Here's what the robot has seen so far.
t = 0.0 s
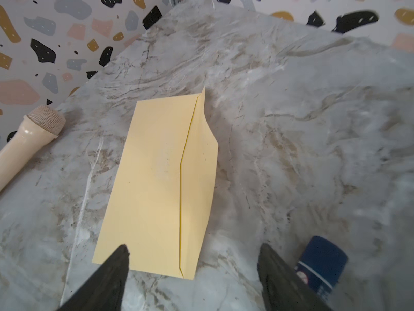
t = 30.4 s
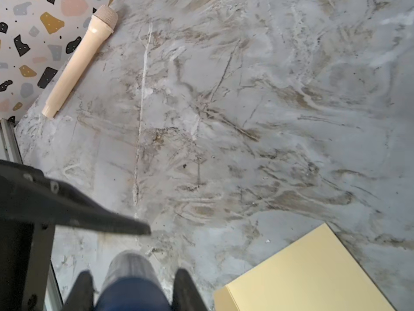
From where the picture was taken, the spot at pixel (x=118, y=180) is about 0.422 m away.
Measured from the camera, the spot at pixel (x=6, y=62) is 0.558 m away.
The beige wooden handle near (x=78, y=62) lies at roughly 0.513 m from the camera.
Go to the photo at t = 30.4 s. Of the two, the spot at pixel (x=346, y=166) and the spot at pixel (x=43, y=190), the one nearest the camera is the spot at pixel (x=43, y=190).
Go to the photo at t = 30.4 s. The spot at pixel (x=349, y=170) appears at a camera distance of 0.318 m.
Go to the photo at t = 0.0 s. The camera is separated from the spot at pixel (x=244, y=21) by 0.320 m.
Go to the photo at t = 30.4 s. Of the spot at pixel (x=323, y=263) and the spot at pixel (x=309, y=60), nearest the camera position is the spot at pixel (x=323, y=263).
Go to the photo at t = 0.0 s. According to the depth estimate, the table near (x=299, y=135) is 0.211 m from the camera.
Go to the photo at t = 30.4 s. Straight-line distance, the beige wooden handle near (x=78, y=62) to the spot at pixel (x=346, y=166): 0.450 m.
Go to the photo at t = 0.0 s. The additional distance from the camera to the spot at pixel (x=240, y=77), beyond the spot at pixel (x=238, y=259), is 0.096 m.
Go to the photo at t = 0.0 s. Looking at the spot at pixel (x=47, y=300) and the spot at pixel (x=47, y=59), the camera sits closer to the spot at pixel (x=47, y=300).
